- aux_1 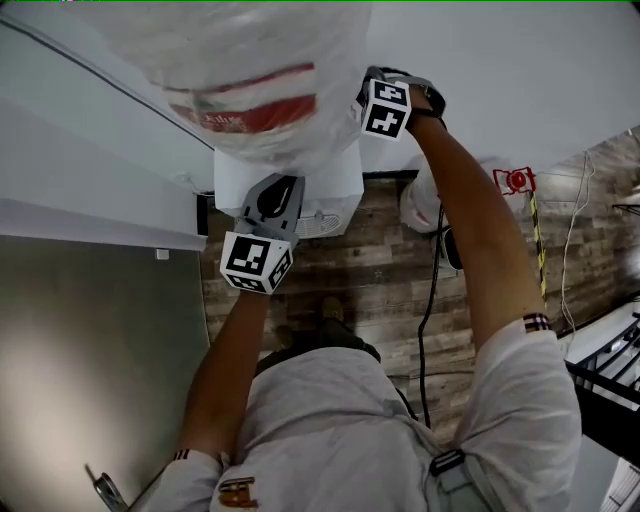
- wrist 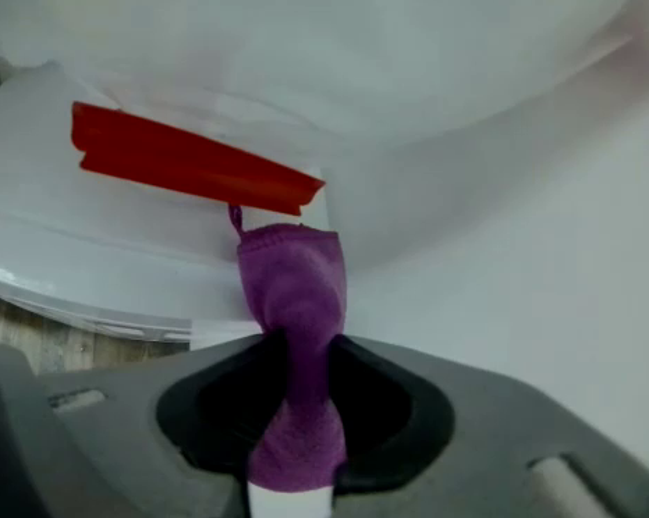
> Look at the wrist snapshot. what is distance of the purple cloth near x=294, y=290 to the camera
4.2 in
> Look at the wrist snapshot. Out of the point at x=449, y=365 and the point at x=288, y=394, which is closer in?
The point at x=449, y=365
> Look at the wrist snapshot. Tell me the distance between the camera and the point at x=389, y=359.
3.0 in
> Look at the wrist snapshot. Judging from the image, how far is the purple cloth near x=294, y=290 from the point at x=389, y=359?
2.1 in
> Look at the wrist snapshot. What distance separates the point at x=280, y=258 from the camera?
4.3 in
